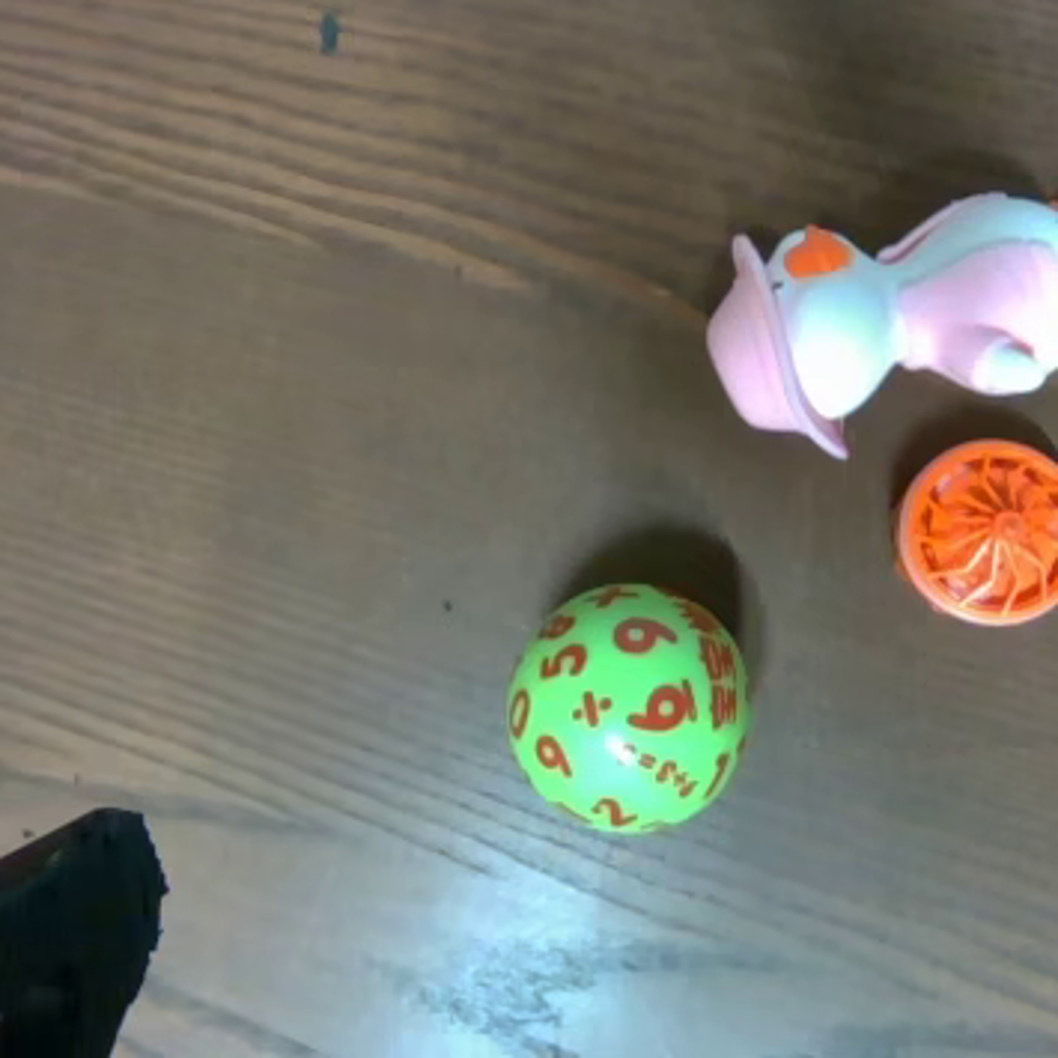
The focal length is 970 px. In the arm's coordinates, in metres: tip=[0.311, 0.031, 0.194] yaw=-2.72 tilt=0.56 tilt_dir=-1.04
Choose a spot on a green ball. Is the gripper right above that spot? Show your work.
Green ball: at (630, 698)
Going straight down, the gripper lands at: (633, 717)
Error right in the picture ≈ -0.001 m
Error up in the picture ≈ 0.005 m
Picture right, in the arm's axes = (cos(yaw), sin(yaw)) = (cos(-2.72), sin(-2.72)) = (-0.912, -0.409)
Picture up, in the arm's axes = (-sin(yaw), cos(yaw)) = (0.409, -0.912)
Move = error right × picture right + error up × picture up = -0.001 × (-0.912, -0.409) + 0.005 × (0.409, -0.912) = (0.003, -0.004) m
Goal = tip + move = (0.311, 0.031) + (0.003, -0.004) = (0.314, 0.027) m
Distance to move = √(0.003² + (-0.004)²) = 0.005 m
Lined up (within 0.02 m)? 0.005 < 0.02, so yes
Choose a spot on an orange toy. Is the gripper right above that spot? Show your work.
Orange toy: at (993, 517)
Going straight down, the gripper lands at: (633, 717)
Error right in the picture ≈ 0.099 m
Error up in the picture ≈ 0.053 m
Picture right, in the arm's axes = (cos(yaw), sin(yaw)) = (cos(-2.72), sin(-2.72)) = (-0.912, -0.409)
Picture up, in the arm's axes = (-sin(yaw), cos(yaw)) = (0.409, -0.912)
Move = error right × picture right + error up × picture up = 0.099 × (-0.912, -0.409) + 0.053 × (0.409, -0.912) = (-0.069, -0.089) m
Goal = tip + move = (0.311, 0.031) + (-0.069, -0.089) = (0.242, -0.058) m
Distance to move = √((-0.069)² + (-0.089)²) = 0.113 m
Lined up (within 0.02 m)? 0.113 ≥ 0.02, so no
